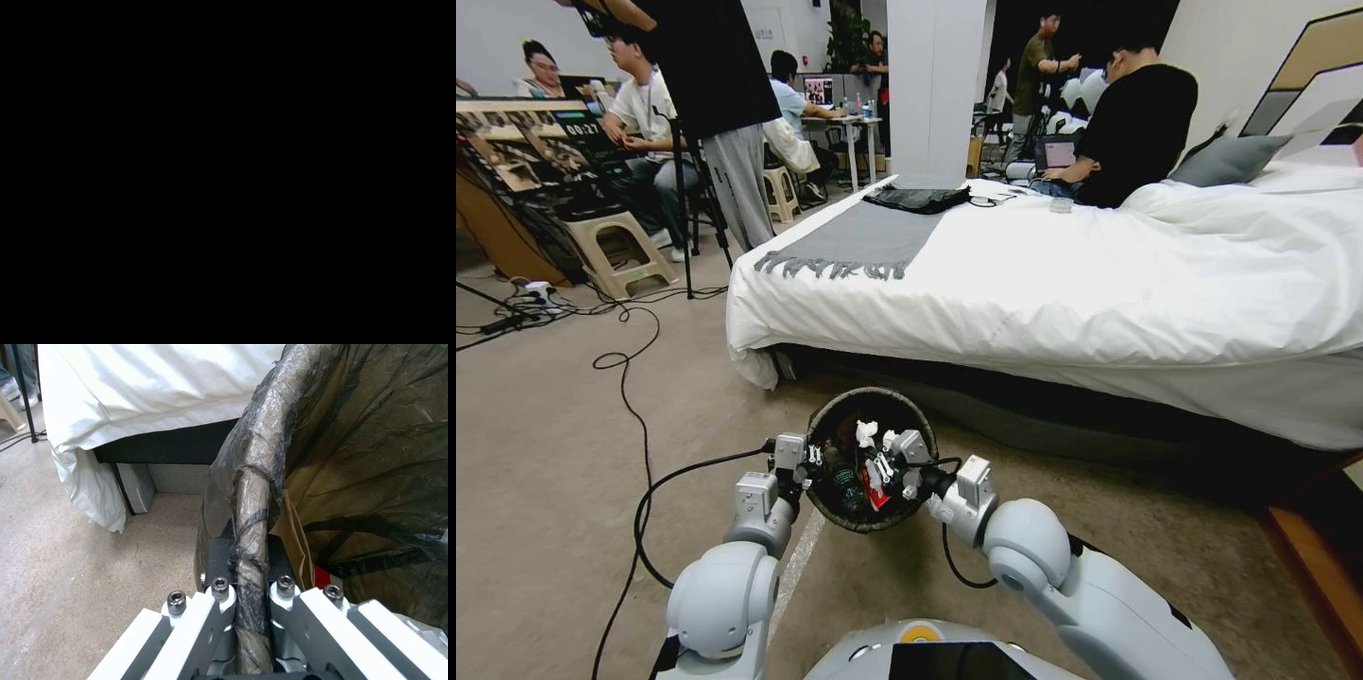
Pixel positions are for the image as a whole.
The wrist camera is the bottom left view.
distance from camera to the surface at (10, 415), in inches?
53.3
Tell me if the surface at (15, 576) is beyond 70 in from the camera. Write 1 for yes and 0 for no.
0
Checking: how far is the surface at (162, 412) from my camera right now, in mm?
506
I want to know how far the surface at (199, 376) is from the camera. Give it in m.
0.436
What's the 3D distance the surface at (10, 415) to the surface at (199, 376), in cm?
154.3
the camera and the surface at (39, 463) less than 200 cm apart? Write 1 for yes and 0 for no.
1
